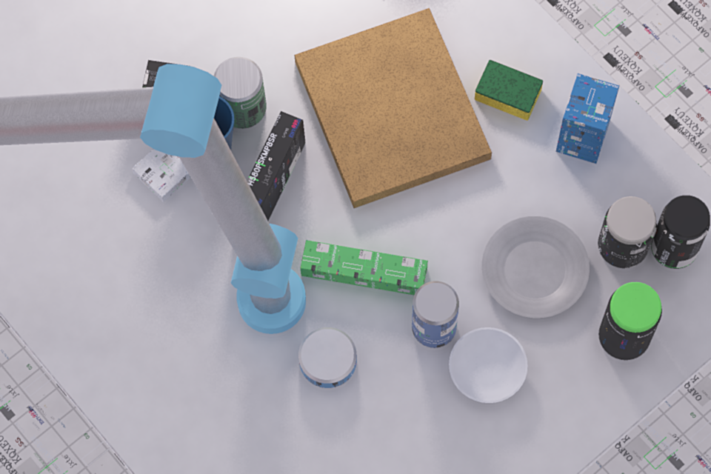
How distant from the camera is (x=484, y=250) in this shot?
2.925 meters

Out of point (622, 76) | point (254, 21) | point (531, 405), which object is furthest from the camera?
point (622, 76)

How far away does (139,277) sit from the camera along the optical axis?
2.939m

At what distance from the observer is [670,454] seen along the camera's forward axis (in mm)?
3577

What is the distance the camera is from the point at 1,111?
7.862ft

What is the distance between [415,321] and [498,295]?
155mm

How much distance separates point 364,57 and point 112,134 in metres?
0.781

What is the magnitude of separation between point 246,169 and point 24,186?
0.339 meters

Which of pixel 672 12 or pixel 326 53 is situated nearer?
pixel 326 53

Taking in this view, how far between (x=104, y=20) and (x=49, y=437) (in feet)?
2.938

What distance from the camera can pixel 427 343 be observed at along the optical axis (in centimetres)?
287.4

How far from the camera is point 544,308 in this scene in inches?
114.14

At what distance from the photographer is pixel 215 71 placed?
9.621ft

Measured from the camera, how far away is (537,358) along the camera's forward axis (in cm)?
288.7

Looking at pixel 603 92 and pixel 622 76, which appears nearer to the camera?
pixel 603 92

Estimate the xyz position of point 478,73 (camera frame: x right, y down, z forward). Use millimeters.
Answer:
(191, -253, 3042)

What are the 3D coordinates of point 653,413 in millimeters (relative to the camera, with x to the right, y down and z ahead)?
(547, 324, 3603)
